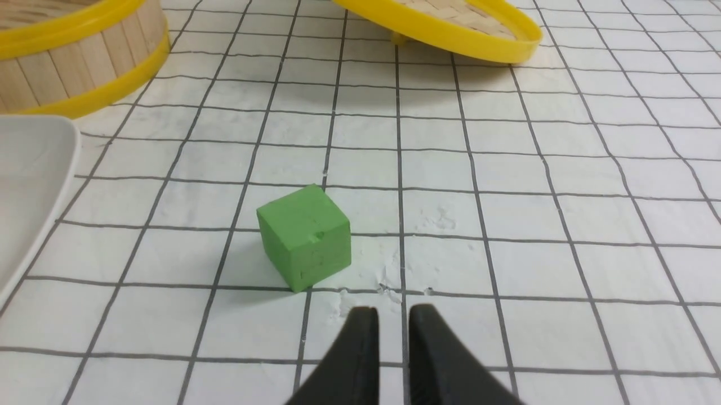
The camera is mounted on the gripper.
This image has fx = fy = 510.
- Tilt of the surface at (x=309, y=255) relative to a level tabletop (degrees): 88 degrees
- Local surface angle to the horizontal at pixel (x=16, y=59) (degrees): 86 degrees
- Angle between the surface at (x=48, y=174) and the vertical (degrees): 57 degrees
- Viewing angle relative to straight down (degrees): 47 degrees
